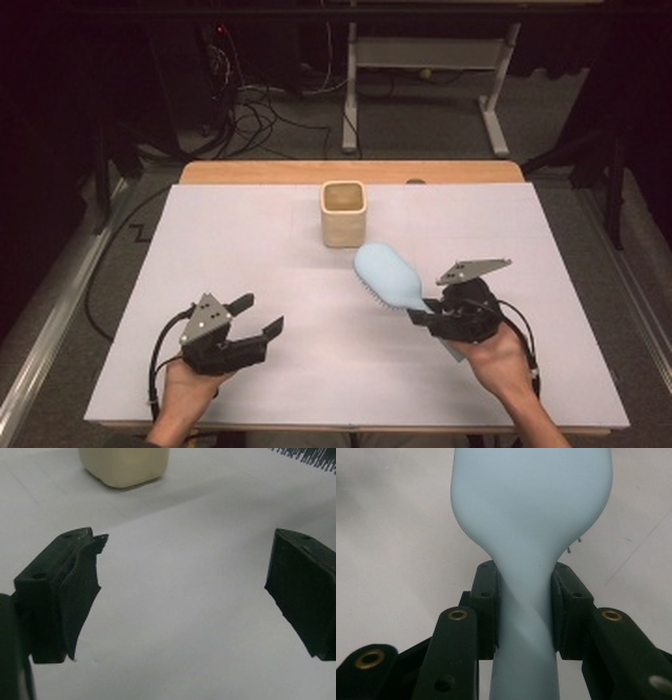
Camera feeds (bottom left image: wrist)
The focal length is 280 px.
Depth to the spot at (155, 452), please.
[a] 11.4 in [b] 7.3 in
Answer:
[a]
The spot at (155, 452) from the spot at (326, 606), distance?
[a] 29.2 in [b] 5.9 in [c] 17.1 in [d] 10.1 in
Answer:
[d]
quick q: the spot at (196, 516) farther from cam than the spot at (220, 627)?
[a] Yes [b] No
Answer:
[a]
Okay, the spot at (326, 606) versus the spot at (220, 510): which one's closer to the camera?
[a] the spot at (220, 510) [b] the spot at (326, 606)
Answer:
[b]
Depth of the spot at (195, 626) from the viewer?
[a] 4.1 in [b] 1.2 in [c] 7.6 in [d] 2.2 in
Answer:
[c]
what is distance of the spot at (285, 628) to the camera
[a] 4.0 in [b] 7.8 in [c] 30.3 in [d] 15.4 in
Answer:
[b]
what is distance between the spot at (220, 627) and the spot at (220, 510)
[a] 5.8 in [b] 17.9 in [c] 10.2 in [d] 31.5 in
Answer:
[a]
